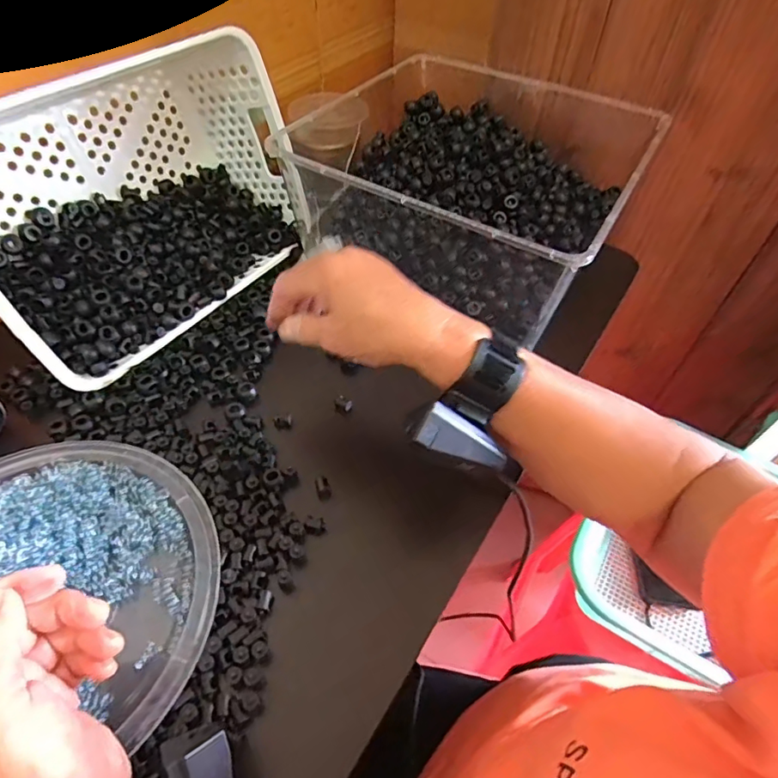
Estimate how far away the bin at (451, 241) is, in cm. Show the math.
Endpoints: (285, 126), (596, 259)
True size ≈ 36.2 cm
Size in the image = √((596 − 285)² + (259 − 126)²) = 338 px
Focal length ≈ 510 px
Depth = focal length × true size ÷ size in the image = 510 × 36.2 ÷ 338 = 54.6 cm
